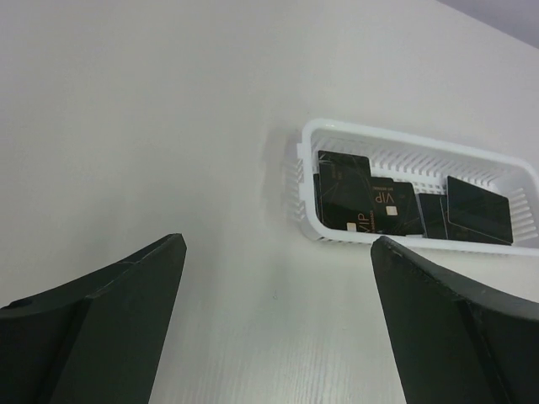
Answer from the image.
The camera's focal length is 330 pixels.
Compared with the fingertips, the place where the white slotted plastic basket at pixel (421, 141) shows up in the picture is higher.
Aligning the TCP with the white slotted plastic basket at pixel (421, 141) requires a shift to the right.
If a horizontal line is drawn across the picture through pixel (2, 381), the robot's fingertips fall above it.
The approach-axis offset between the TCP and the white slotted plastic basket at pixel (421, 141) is 161 millimetres.
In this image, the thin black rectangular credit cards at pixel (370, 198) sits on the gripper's right.
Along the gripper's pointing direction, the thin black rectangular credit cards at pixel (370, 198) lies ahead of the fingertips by 117 millimetres.
